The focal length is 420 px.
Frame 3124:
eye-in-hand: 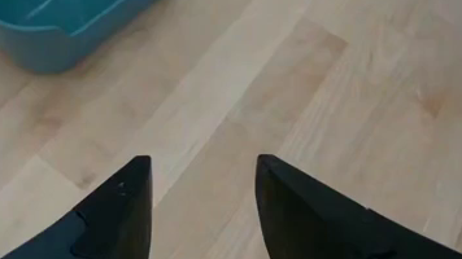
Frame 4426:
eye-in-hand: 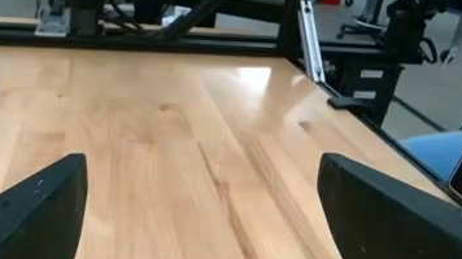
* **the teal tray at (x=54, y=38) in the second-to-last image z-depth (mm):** 265
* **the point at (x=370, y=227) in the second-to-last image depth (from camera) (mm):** 72
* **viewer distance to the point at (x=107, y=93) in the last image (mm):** 531
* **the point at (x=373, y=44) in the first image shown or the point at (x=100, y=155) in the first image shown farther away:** point at (x=373, y=44) in the first image shown
